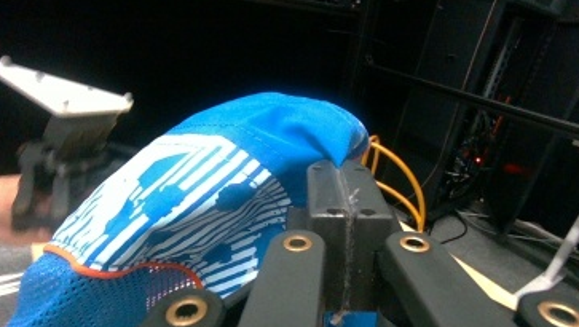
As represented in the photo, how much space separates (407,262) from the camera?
67 millimetres

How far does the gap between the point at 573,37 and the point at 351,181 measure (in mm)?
1915

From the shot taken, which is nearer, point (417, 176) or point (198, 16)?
point (198, 16)

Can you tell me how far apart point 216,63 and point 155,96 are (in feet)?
0.815

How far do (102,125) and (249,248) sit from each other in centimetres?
23.9

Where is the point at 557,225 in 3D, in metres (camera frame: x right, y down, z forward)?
(1.465, 0.340, 1.823)

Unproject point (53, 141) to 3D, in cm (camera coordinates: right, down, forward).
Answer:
(-18.5, -1.7, 27.5)

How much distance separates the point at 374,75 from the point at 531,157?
810 mm

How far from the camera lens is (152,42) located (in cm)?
114.9

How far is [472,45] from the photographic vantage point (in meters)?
1.398

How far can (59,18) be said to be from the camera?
983 mm

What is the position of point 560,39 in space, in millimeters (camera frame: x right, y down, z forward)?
(1263, -580, 1581)

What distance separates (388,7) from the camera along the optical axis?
1534 millimetres

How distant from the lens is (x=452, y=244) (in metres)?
1.769

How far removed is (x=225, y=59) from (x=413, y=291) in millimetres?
1335

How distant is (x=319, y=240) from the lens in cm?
7.5

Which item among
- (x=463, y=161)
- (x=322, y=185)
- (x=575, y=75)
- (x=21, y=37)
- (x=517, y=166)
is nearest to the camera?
(x=322, y=185)

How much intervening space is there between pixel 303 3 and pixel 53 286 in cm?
137.9

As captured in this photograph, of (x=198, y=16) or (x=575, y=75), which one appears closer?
(x=198, y=16)

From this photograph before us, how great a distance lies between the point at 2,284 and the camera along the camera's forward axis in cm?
118.8

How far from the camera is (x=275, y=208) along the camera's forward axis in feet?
0.412

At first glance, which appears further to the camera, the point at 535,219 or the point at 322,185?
the point at 535,219

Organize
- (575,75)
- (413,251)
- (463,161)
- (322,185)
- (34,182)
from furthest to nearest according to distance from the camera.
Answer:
(463,161) → (575,75) → (34,182) → (322,185) → (413,251)
